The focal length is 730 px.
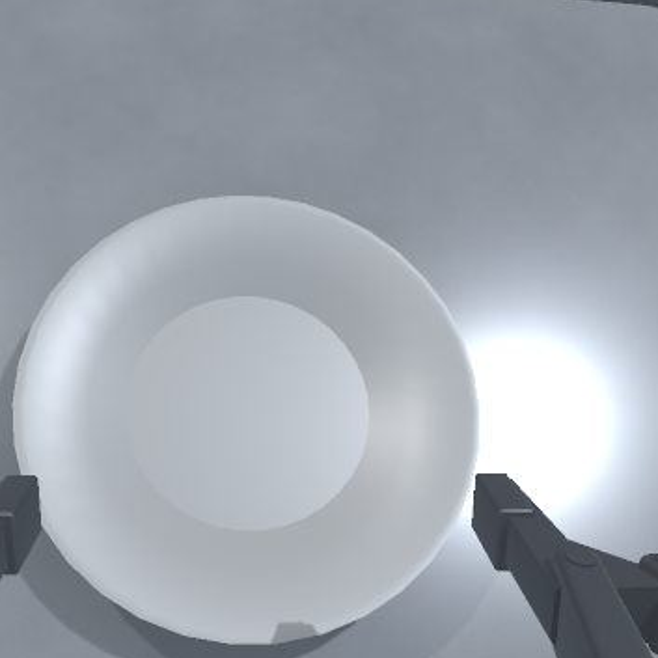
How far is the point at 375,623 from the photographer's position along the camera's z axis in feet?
0.720

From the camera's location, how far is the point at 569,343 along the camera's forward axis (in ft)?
0.886

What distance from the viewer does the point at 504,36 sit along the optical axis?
0.332m

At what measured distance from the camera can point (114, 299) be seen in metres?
0.233

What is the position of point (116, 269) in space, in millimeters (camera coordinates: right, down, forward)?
(-69, -20, 234)

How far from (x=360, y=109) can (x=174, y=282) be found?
11.5cm

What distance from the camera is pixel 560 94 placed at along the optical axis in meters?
0.322

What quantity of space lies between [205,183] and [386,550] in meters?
0.146

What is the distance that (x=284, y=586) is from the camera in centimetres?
20.6

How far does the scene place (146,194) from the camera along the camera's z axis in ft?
0.875

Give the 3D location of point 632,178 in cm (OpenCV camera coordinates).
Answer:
(12.3, -6.2, 30.8)

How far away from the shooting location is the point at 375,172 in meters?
0.288
